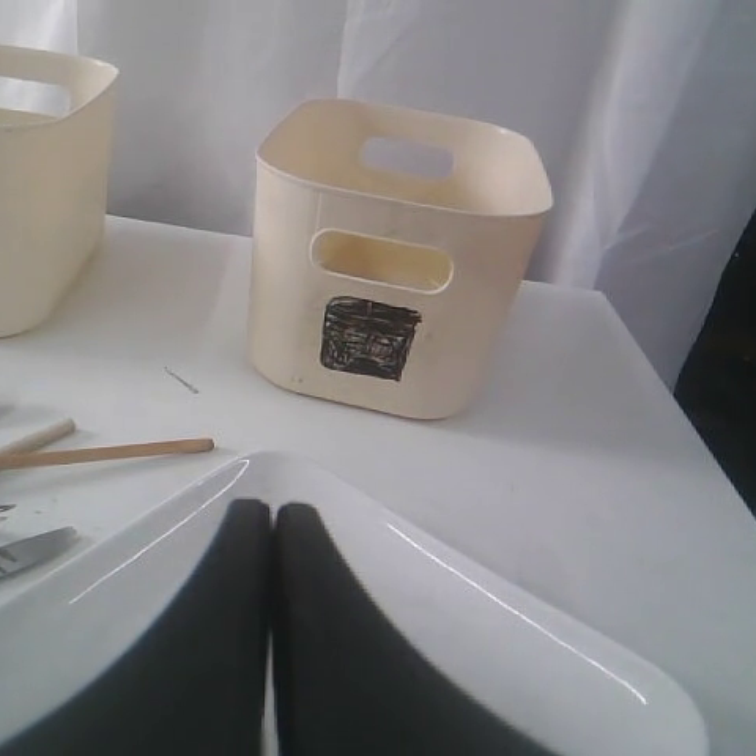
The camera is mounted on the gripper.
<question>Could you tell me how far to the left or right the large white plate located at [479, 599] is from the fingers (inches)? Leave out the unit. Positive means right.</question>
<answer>3.8</answer>
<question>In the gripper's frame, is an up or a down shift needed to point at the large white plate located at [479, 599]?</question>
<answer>down</answer>
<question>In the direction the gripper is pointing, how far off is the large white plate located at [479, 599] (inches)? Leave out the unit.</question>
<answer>7.3</answer>
